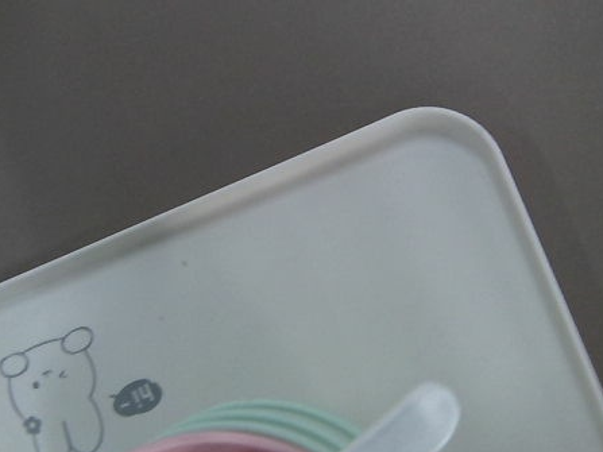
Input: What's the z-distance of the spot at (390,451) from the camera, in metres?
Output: 0.232 m.
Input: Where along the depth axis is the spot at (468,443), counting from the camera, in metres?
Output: 0.274 m.
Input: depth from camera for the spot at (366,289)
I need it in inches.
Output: 11.3 in.
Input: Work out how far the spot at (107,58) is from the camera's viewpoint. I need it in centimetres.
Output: 32.8 cm.
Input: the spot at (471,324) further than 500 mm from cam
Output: No.
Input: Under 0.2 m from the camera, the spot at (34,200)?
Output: No.
